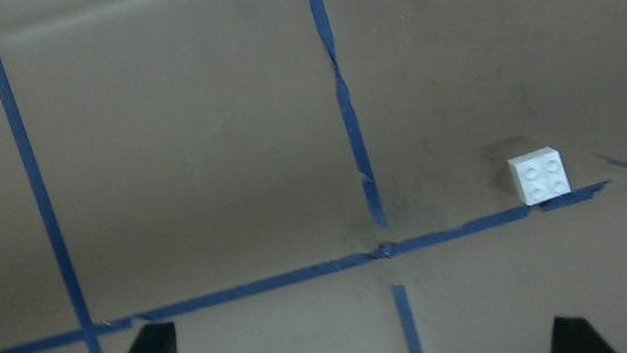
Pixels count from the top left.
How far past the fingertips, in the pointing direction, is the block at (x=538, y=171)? 28.0 centimetres
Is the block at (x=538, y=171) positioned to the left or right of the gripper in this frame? right
